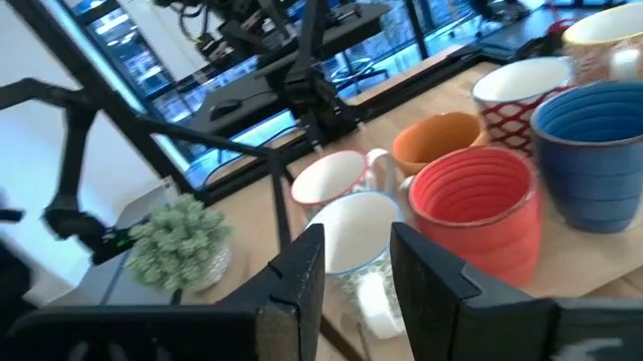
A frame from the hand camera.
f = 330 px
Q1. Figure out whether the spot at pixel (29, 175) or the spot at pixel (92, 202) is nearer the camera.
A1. spot at pixel (29, 175)

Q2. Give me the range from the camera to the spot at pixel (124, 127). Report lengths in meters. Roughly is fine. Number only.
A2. 0.6

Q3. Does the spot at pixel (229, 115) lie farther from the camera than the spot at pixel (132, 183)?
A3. Nope.

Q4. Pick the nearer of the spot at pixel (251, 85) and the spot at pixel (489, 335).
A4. spot at pixel (489, 335)

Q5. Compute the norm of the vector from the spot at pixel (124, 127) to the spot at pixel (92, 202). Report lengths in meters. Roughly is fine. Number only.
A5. 3.0

